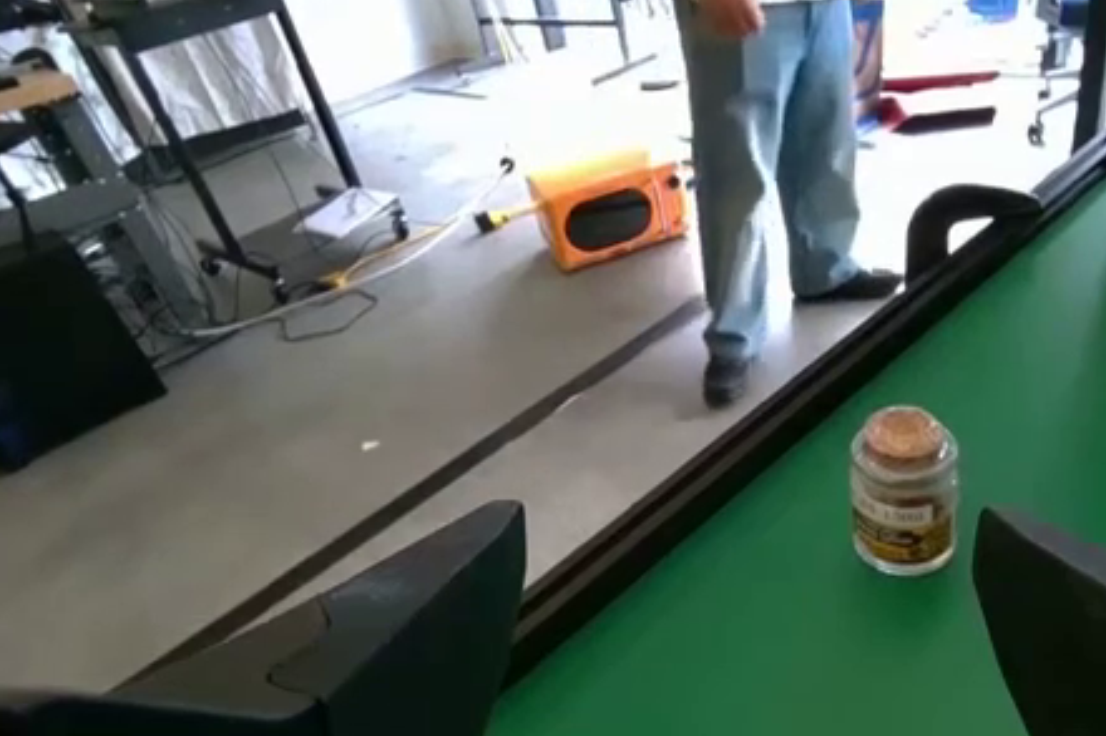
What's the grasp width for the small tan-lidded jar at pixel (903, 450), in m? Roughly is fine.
roughly 0.04 metres
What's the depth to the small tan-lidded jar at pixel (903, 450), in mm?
Estimated at 297 millimetres.
